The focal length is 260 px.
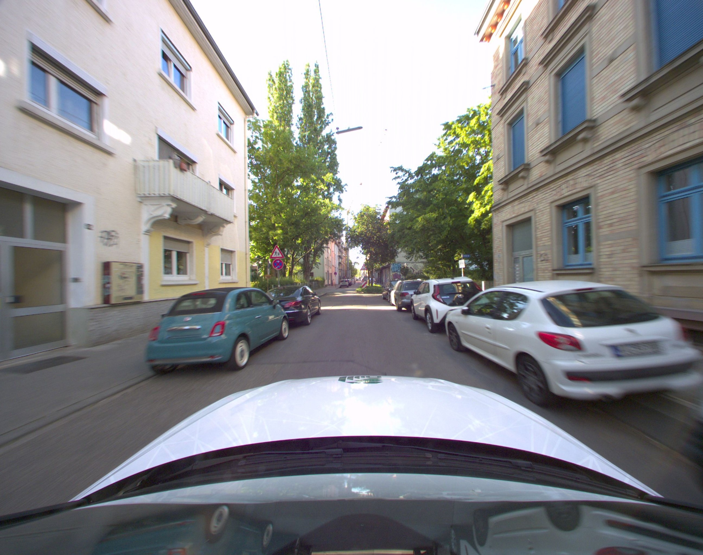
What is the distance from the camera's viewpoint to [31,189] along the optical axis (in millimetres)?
5051

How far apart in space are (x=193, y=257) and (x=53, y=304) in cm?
427

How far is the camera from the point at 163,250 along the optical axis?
8.55 m

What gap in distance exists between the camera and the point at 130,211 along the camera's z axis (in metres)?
7.27

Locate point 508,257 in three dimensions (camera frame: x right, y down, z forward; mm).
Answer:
(5820, -709, 10085)

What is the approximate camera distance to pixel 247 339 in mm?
5017

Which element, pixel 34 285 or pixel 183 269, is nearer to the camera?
pixel 34 285

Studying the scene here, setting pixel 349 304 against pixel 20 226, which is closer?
pixel 20 226

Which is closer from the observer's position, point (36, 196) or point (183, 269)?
point (36, 196)

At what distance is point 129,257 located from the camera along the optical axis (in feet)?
23.6

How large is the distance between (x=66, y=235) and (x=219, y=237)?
19.8 feet

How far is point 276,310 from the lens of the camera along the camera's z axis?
260 inches

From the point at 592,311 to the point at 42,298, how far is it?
34.2ft

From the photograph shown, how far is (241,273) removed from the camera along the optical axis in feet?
46.3

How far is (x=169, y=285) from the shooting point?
28.6ft

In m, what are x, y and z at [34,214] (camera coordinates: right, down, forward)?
(-7.40, -1.40, 6.05)

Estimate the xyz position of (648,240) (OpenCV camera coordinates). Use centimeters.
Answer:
(578, -69, 520)

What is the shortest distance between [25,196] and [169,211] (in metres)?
2.72

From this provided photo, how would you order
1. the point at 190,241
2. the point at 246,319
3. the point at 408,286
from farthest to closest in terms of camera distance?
the point at 408,286 → the point at 190,241 → the point at 246,319

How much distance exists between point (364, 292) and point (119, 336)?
2351 centimetres

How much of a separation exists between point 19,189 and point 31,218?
56 centimetres

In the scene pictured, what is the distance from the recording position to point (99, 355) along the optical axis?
18.1 ft

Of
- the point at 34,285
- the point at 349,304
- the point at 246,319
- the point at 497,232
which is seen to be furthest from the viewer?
the point at 349,304
